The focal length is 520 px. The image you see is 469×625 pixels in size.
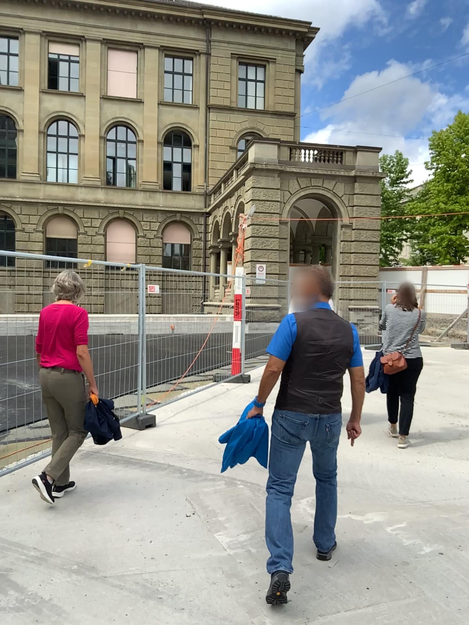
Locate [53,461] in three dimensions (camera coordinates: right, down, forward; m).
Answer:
(-1.39, 1.15, 3.98)

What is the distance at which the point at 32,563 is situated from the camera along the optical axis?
310 cm

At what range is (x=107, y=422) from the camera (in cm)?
402

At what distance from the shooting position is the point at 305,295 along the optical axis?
293cm

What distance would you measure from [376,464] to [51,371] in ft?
9.65

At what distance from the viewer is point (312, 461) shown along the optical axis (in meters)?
2.98

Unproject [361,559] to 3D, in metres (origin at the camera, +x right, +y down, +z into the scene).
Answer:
(0.74, 1.47, 3.09)

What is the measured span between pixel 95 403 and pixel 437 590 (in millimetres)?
2621

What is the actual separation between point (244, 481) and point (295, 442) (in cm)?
172

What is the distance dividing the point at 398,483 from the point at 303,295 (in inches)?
87.7

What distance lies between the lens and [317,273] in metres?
2.96

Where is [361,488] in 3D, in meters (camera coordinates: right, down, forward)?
(1.01, 1.42, 4.18)

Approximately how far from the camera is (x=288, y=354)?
2828 millimetres

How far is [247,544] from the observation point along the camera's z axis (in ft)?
10.8

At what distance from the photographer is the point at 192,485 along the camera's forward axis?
13.9ft

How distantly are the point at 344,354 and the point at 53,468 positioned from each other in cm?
248

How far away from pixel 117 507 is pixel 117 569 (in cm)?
86

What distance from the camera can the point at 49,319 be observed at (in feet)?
13.1
